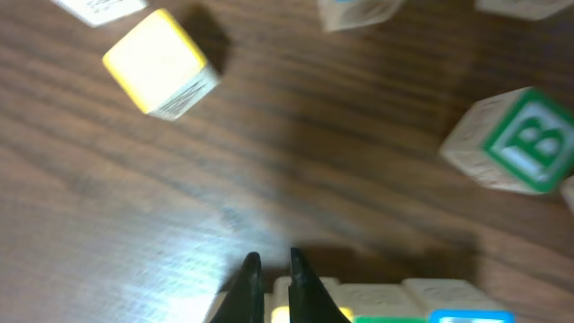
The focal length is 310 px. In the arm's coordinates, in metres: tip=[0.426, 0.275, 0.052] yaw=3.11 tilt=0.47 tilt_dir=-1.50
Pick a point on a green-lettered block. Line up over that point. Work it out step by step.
Green-lettered block: at (511, 144)
Where the gripper would land: (272, 239)
Gap right in the picture ≈ 0.090 m
Gap up in the picture ≈ 0.043 m
Picture right, in the arm's axes = (cos(yaw), sin(yaw)) = (cos(3.11), sin(3.11)) = (-1.000, 0.032)
Picture up, in the arm's axes = (-sin(yaw), cos(yaw)) = (-0.032, -1.000)
Move = gap right · picture right + gap up · picture up = 0.090 · (-1.000, 0.032) + 0.043 · (-0.032, -1.000) = (-0.091, -0.040) m
New position = tip + move = (0.426, 0.275) + (-0.091, -0.040) = (0.335, 0.235) m
Distance to move = √((-0.091)² + (-0.040)²) = 0.099 m
Lined up to begin with (within 0.02 m)? 0.099 ≥ 0.02, so no
